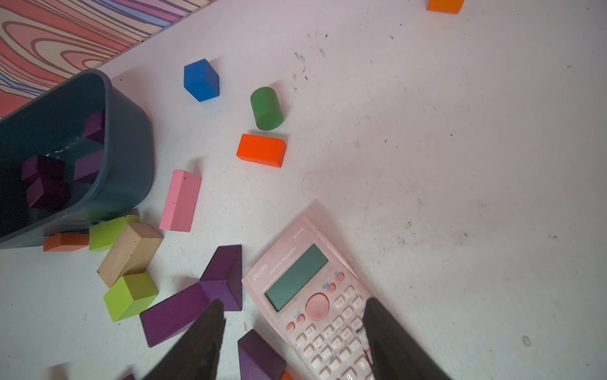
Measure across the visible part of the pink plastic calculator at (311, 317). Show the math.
Real size ≈ 7.8 cm
Opposite edges: (285, 339), (359, 281)
Size in pixels = sqrt((359 - 285)^2 + (339 - 281)^2) = 94 px
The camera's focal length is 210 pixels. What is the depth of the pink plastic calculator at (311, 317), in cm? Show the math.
Depth = focal length * real size / size in pixels = 210 * 7.8 / 94 = 17.4 cm
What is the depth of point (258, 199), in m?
0.231
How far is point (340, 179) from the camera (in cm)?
21.1
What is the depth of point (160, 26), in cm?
36.8
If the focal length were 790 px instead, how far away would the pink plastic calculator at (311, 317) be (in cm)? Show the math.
Depth = focal length * real size / size in pixels = 790 * 7.8 / 94 = 65.6 cm
